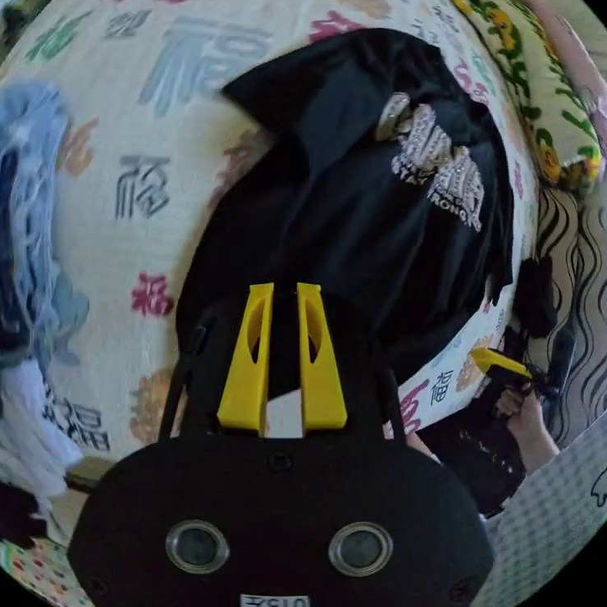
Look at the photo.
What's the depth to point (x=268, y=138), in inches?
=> 8.1 in.
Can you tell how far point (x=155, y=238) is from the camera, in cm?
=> 19.2 cm.
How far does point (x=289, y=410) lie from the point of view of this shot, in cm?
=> 32.1 cm.
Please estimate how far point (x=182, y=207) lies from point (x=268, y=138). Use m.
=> 0.118 m.
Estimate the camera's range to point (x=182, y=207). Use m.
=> 0.194 m.
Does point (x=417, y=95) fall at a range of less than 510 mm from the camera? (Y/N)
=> Y.
